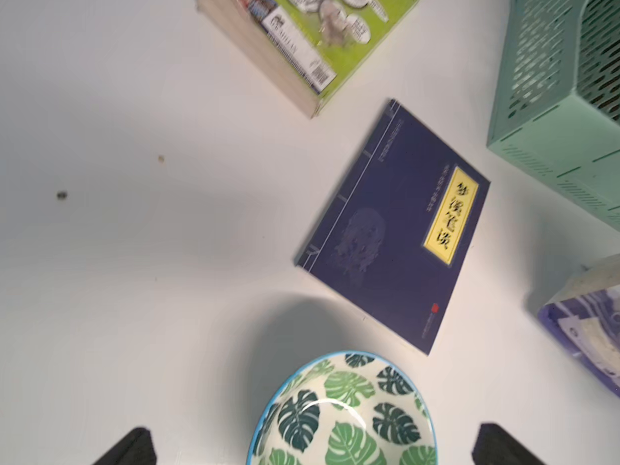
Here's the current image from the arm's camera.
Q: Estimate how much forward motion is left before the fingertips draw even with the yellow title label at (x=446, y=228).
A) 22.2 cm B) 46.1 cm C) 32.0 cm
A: A
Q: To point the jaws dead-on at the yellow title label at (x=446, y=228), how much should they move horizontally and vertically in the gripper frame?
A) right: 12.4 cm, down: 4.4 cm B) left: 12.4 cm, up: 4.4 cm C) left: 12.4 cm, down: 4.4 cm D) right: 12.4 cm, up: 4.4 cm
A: A
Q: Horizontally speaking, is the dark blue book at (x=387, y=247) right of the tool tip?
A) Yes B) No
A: A
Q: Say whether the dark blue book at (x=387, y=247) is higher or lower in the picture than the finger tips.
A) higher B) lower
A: A
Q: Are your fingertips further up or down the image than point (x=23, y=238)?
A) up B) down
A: B
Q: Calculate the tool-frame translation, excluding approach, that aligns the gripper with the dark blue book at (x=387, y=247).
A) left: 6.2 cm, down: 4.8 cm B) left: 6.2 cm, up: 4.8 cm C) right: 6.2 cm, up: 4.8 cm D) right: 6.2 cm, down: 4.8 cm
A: D
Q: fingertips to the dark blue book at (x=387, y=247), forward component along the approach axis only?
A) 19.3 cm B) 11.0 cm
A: A
